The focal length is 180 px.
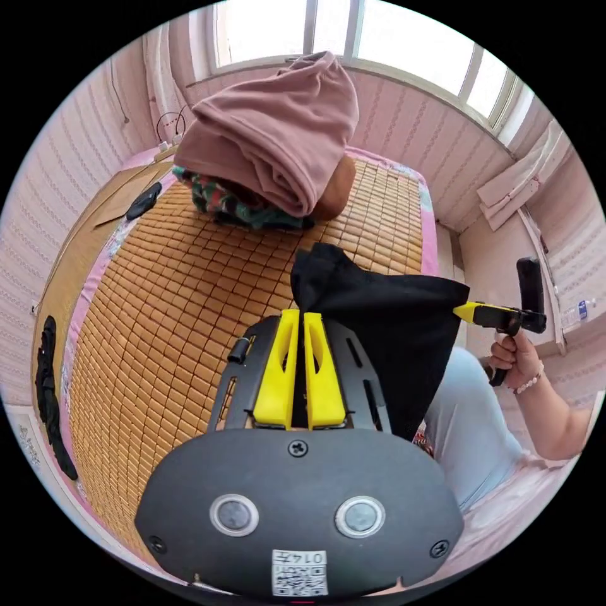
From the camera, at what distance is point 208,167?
7.95 inches

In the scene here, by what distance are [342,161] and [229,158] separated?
23.5cm

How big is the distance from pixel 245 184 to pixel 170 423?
458mm

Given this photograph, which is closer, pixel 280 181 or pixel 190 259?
pixel 280 181

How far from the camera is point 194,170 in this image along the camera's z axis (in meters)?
0.206

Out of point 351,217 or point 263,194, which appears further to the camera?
point 351,217

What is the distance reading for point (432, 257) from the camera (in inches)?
15.40

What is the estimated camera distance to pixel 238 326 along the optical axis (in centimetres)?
31.7

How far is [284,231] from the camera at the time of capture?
38.3 centimetres

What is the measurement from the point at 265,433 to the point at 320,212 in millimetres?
340

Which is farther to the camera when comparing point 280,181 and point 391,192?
point 391,192

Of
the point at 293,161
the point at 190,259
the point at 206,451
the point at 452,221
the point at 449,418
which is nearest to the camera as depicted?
the point at 206,451

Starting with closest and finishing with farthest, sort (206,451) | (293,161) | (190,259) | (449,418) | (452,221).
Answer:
1. (206,451)
2. (293,161)
3. (449,418)
4. (190,259)
5. (452,221)

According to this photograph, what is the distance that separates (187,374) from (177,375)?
1.02 inches

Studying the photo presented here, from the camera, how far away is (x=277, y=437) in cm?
5.0

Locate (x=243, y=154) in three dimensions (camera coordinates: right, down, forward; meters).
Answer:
(-0.087, -0.221, 0.188)

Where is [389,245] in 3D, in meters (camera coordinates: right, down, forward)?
(0.204, -0.154, 0.385)

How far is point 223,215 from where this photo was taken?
37.5 cm

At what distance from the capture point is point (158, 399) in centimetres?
26.5

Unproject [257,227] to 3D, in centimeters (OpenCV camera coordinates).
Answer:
(-10.1, -17.6, 35.4)

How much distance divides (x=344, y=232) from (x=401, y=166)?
516 mm

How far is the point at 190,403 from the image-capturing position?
270mm

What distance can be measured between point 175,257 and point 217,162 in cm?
26.5
